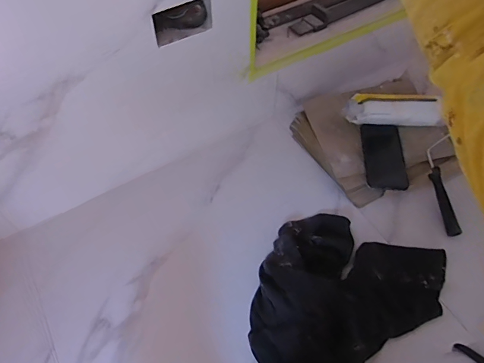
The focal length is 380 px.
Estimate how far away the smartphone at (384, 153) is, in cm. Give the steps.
Edge pixels: (379, 125), (388, 189)
Real size parallel to the image plane ≈ 13.9 cm
Apparent size = √((388 − 379)² + (189 − 125)²) = 65 px
Distance from the camera = focal length × real size / apparent size = 380 × 13.9 / 65 = 81.3 cm
